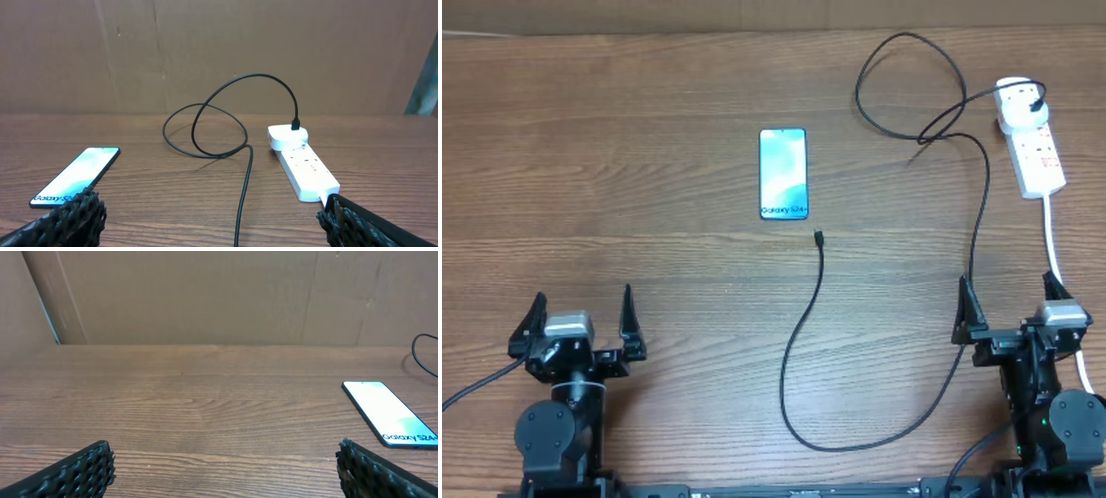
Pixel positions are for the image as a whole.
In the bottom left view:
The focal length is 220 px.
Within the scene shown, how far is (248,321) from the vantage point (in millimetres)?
589

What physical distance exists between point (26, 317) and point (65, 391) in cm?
32.9

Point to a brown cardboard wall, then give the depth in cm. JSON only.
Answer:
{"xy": [205, 292], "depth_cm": 56.3}

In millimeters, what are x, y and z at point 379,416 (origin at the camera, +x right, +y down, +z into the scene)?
(242, 63, 334)

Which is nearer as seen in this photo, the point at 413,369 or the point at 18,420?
the point at 18,420

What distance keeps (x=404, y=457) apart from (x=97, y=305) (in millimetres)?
733

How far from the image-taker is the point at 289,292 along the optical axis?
0.543 m

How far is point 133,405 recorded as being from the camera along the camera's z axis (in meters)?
0.395

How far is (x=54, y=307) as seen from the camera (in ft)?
2.087

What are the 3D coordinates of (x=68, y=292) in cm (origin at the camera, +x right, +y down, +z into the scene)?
(-41.9, -22.7, 60.9)

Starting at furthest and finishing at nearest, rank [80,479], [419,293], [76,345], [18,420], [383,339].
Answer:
[76,345]
[383,339]
[419,293]
[18,420]
[80,479]

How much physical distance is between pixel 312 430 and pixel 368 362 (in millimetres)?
287

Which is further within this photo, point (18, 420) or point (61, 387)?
point (61, 387)

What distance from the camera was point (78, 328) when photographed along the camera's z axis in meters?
0.664

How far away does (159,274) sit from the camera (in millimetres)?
552

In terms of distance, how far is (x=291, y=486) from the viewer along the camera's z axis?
257 mm

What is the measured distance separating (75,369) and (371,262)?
72.3cm

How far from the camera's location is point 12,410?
0.392 meters
